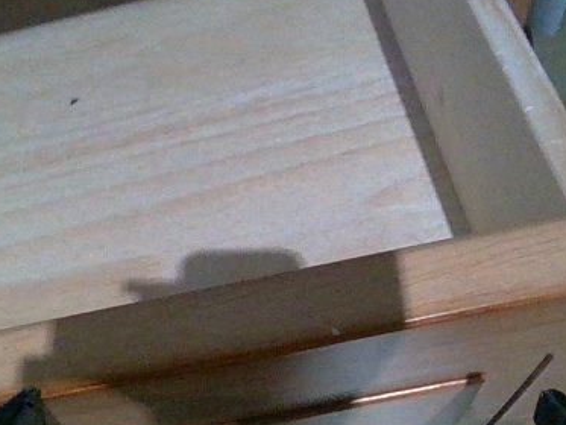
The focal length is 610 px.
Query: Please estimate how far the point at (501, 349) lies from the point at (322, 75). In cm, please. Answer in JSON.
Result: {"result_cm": 18}
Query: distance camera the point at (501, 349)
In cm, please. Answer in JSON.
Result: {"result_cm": 12}
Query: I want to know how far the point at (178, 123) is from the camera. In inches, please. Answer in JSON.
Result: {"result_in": 11}
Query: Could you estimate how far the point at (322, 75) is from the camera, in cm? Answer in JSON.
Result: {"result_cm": 27}
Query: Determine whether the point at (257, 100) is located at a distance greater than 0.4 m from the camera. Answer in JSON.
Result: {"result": false}
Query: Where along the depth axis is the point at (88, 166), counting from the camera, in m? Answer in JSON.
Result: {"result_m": 0.26}
